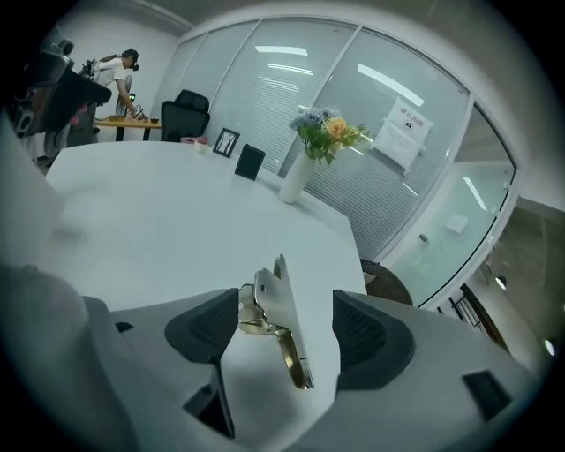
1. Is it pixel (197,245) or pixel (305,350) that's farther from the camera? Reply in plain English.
The more distant is pixel (197,245).
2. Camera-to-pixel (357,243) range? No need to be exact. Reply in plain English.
40 inches from the camera.
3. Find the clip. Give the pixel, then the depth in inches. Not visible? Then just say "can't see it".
(281,309), 5 inches
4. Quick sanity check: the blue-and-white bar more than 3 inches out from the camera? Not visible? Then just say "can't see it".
can't see it
